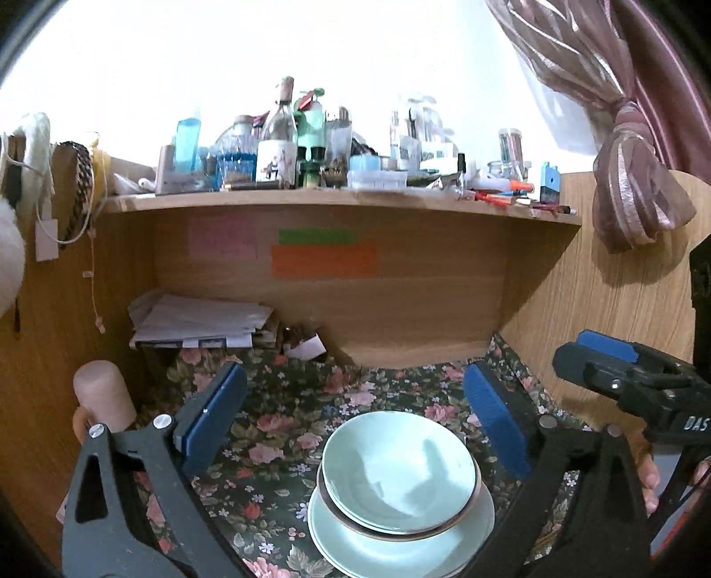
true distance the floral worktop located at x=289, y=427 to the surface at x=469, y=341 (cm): 46.0
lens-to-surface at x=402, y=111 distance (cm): 46.9
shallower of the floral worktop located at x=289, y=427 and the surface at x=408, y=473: surface at x=408, y=473
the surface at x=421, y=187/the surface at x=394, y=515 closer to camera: surface at x=394, y=515
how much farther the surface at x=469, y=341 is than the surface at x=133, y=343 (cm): 32.0
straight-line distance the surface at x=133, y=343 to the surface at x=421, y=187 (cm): 45.1
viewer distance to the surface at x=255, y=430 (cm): 33.9
